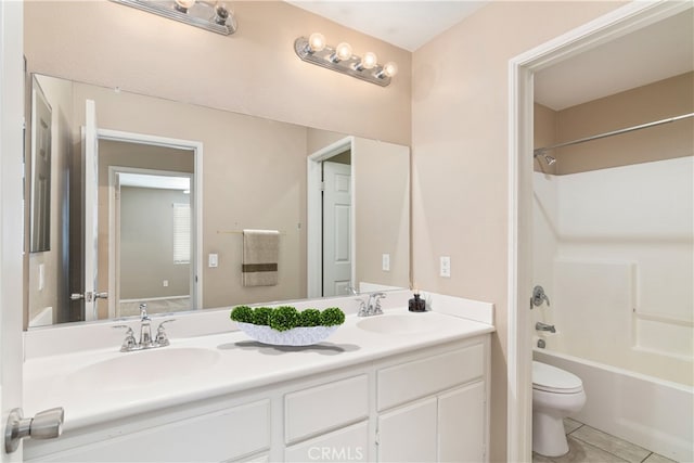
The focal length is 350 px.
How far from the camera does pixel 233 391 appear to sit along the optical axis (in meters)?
1.03

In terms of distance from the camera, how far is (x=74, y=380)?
108 cm

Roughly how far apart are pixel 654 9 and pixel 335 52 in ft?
4.44

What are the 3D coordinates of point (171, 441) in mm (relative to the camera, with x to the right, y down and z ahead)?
(-485, 583, 966)

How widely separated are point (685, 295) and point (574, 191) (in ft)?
3.34

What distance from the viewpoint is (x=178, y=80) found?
1530 millimetres

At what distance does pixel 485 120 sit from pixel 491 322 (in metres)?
1.03

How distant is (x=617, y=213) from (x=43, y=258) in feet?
11.3

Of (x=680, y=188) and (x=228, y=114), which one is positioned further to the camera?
(x=680, y=188)

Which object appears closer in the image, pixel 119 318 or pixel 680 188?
pixel 119 318

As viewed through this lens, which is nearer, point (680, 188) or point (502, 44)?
point (502, 44)

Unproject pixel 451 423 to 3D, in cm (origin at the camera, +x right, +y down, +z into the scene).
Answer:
(47, 86, 157)

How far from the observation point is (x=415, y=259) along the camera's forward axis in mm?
2219

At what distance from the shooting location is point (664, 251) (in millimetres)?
2418

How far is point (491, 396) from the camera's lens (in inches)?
69.1

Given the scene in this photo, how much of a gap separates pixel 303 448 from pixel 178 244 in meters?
0.98

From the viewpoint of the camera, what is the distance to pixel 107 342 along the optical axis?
1.33 m

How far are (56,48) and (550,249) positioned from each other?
3.33 metres

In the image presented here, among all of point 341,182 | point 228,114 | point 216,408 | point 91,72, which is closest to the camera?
point 216,408

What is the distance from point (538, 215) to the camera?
2.86m

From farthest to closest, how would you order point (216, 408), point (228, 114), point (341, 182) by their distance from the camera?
point (341, 182) → point (228, 114) → point (216, 408)

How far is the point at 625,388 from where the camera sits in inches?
84.3

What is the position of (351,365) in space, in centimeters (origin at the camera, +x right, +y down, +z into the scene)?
(2, 49, 127)
